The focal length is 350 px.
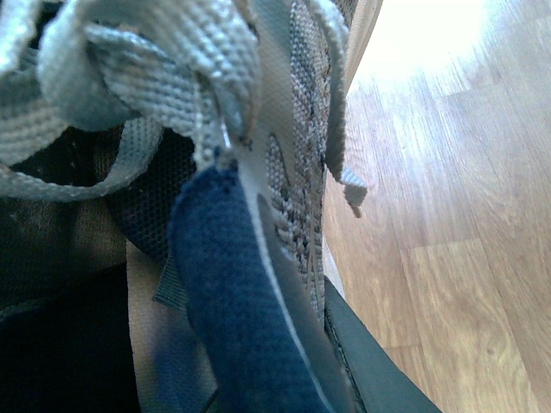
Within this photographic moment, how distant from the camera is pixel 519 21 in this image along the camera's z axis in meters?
0.596

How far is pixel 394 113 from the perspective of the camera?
0.590 metres

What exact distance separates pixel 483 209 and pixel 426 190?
8.1 centimetres

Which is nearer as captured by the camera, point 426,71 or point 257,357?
point 257,357

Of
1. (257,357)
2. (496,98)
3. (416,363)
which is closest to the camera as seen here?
(257,357)

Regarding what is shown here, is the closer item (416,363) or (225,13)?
(225,13)

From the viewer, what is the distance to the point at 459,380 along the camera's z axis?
1.439 ft

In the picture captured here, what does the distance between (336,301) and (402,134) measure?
0.543 meters

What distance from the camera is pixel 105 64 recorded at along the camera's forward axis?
0.061 m

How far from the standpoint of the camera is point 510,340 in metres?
0.432

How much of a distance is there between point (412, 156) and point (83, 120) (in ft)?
1.814

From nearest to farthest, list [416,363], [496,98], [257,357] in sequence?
[257,357]
[416,363]
[496,98]

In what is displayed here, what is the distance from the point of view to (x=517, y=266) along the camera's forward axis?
458mm

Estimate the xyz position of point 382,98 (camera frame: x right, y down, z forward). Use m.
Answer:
(0.189, -0.191, 0.606)

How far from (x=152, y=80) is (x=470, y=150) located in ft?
1.875

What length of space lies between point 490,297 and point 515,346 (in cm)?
6.4

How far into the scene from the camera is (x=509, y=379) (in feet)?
1.375

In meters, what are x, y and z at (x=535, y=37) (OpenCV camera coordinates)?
(0.436, -0.283, 0.575)

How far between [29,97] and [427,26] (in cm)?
73.6

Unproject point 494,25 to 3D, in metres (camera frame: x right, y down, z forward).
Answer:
(0.386, -0.320, 0.605)

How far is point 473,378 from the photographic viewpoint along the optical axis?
0.436m

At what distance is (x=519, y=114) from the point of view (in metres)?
0.532

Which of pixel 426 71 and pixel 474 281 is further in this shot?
pixel 426 71
